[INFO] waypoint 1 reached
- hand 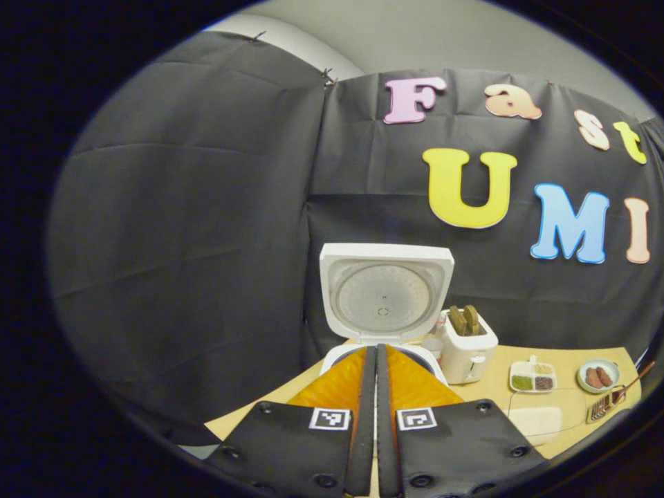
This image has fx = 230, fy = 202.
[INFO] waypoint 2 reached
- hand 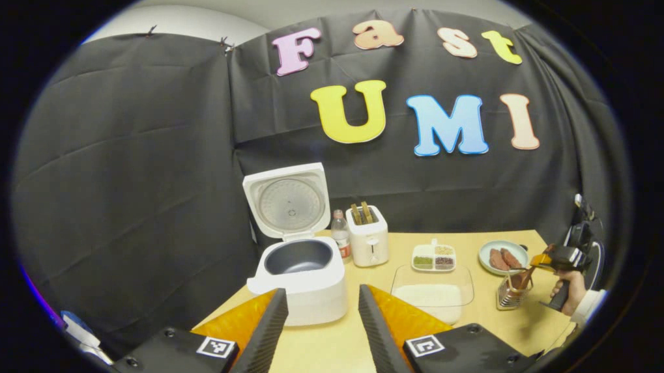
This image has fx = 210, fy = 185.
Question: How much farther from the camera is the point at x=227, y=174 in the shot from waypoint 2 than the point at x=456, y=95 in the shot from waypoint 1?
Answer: 10.3 inches.

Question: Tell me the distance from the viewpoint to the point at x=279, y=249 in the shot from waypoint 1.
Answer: 19.8 inches.

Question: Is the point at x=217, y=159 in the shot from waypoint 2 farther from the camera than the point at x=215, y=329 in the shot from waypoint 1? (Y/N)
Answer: Y.

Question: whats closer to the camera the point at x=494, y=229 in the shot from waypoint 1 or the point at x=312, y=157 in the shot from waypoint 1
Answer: The point at x=494, y=229 in the shot from waypoint 1.

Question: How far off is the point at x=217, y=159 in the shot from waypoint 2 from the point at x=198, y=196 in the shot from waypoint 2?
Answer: 5.3 inches.

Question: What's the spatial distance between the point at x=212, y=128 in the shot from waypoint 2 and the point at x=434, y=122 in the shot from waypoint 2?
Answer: 23.0 inches.

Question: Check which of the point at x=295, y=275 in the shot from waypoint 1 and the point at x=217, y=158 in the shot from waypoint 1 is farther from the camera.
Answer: The point at x=295, y=275 in the shot from waypoint 1.

